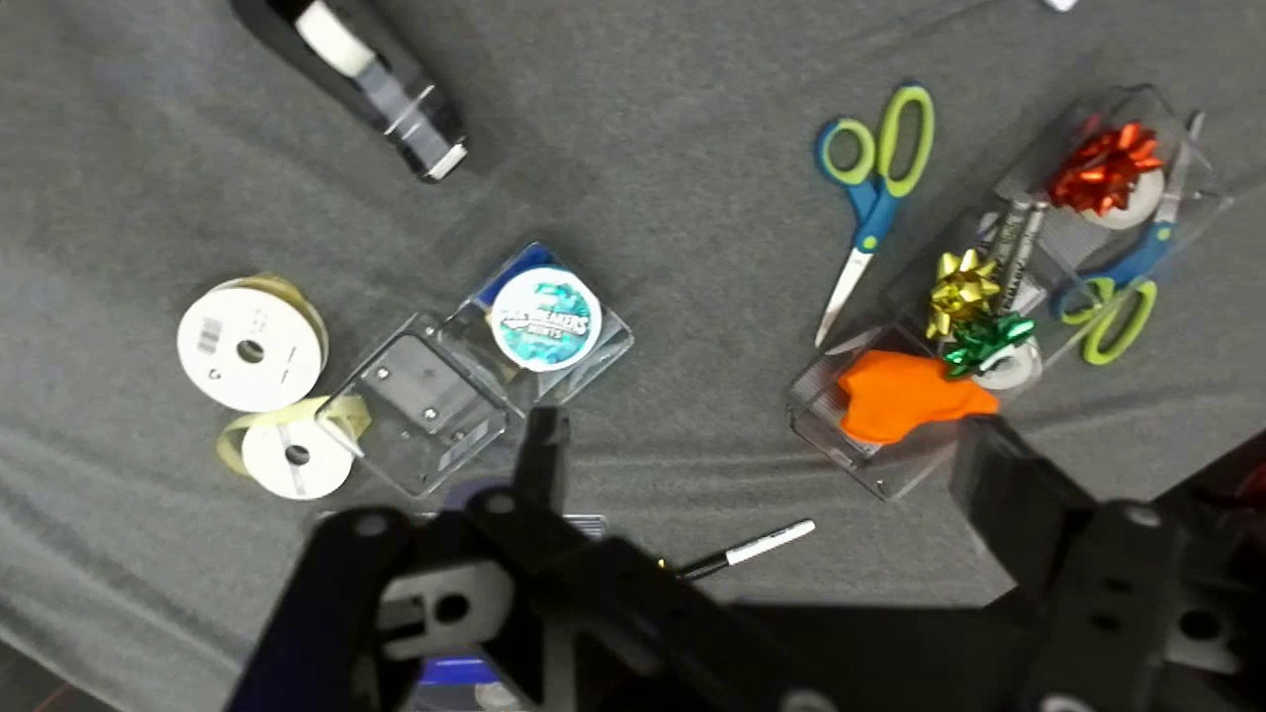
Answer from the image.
Find the true width of the red bow.
Answer: 4.6 cm or so.
Looking at this photo, what's the depth of the orange cloth?
Answer: About 55.7 cm from the camera.
